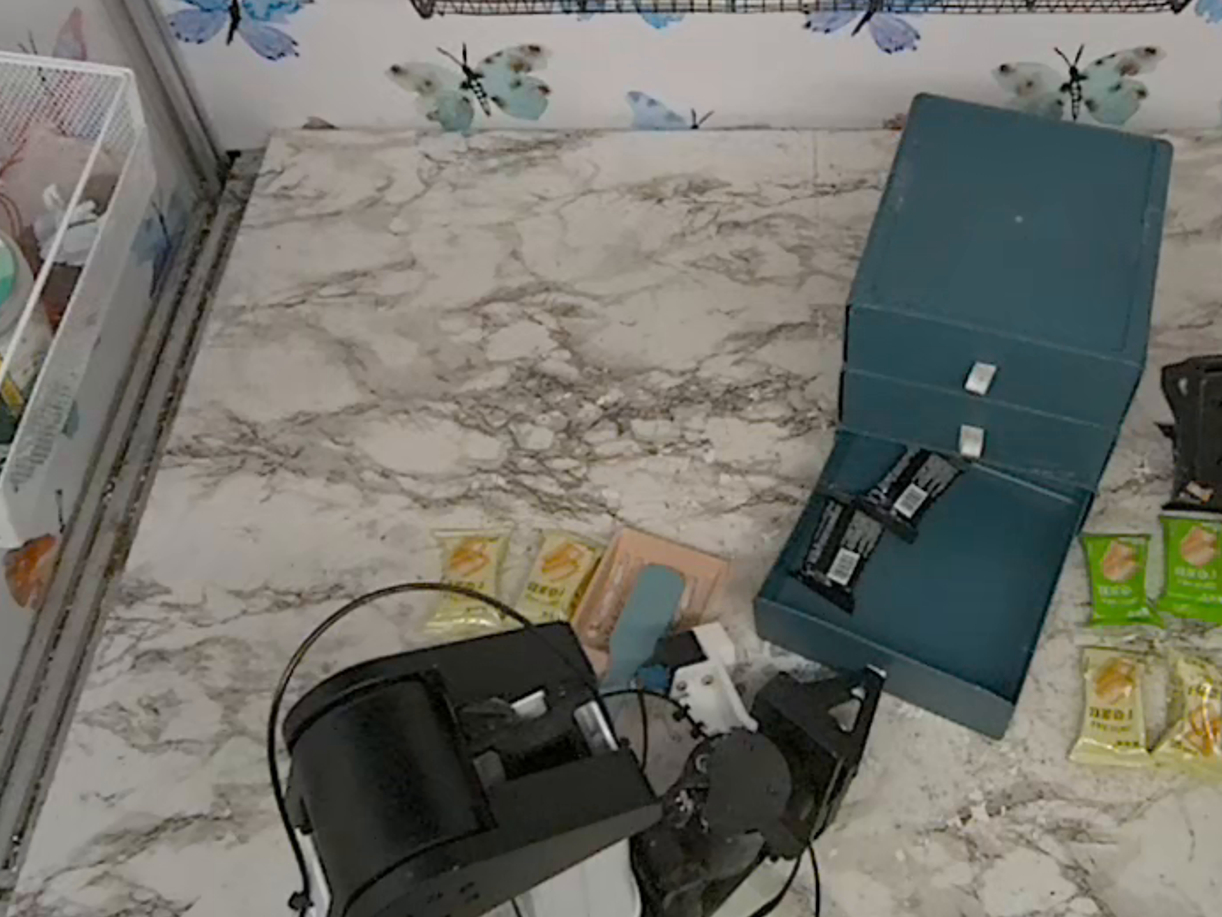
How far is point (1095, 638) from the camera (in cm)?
93.5
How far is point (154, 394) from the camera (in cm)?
110.9
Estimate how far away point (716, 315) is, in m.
1.12
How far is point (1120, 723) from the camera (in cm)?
88.0
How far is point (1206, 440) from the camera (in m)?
0.72
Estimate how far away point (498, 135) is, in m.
1.24
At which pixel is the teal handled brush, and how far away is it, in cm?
(650, 613), 93.4 cm
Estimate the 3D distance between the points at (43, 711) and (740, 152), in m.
0.71
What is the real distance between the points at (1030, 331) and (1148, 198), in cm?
14.4
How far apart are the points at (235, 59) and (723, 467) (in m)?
0.57
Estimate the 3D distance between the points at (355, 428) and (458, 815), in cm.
60.2
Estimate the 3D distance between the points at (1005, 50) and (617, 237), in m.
0.38
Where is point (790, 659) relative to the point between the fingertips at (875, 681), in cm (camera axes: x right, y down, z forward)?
-5.6, -0.3, 3.8
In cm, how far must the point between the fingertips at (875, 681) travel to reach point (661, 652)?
14.4
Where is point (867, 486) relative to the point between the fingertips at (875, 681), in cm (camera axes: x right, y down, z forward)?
0.2, -11.5, 9.5
